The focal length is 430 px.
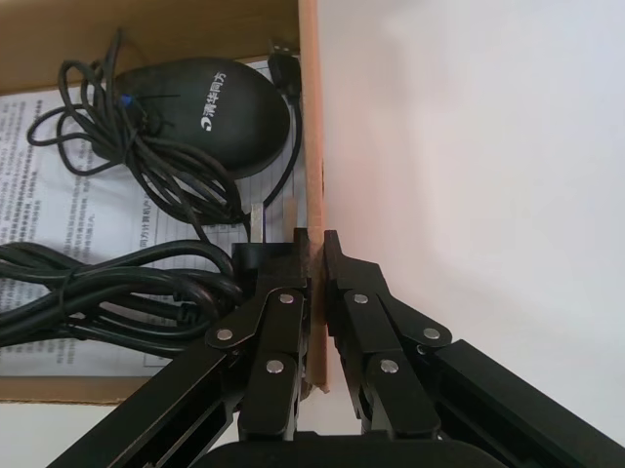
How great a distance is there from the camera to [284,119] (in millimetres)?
219

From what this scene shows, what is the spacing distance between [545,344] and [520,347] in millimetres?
12

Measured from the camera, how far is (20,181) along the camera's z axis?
238mm

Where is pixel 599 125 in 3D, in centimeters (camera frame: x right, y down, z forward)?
(14.4, -5.5, 22.0)

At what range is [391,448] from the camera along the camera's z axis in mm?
67

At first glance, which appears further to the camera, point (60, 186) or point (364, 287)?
point (60, 186)

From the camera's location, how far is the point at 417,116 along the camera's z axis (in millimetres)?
242

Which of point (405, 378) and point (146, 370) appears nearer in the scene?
point (405, 378)

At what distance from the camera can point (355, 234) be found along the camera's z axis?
0.776 ft

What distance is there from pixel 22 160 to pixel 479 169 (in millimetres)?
259

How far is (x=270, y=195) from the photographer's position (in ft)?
0.729

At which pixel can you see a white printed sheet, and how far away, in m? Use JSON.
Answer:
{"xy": [4, 185], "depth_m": 0.239}

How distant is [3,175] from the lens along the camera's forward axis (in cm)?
24.1

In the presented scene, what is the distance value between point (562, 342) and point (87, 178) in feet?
0.854

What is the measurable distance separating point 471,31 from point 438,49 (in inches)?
0.77

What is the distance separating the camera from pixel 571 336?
206mm

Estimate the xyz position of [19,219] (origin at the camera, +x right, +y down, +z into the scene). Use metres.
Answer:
(-0.166, -0.008, 0.232)
